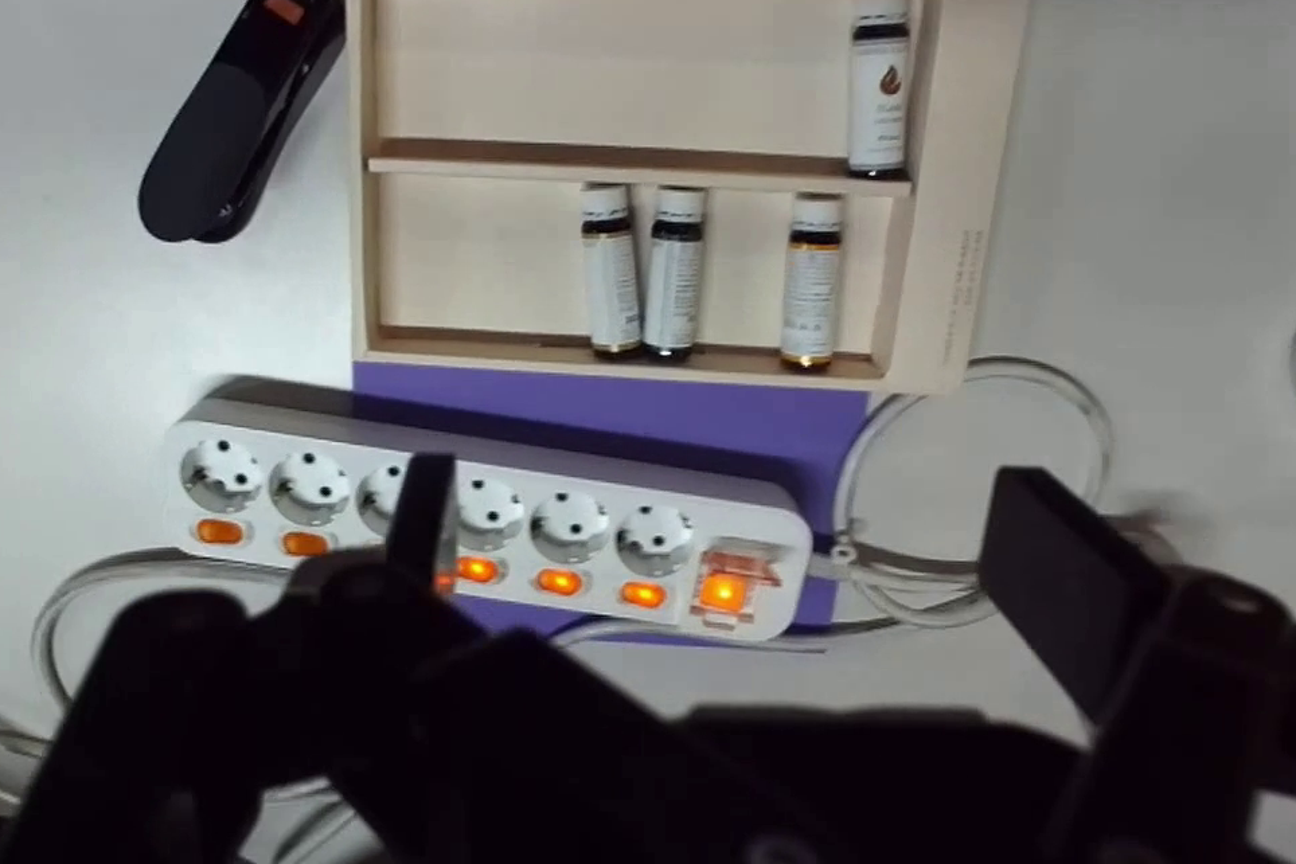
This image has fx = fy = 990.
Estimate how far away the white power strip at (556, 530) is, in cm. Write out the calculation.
True size ≈ 31.2 cm
Edge pixels: (162, 469), (805, 570)
Apparent size = √((805 − 162)² + (570 − 469)²) = 651 px
Depth = focal length × true size / apparent size = 990 × 31.2 / 651 = 47.4 cm
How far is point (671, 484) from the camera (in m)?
0.475
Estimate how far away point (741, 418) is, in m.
0.497
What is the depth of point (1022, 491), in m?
0.150
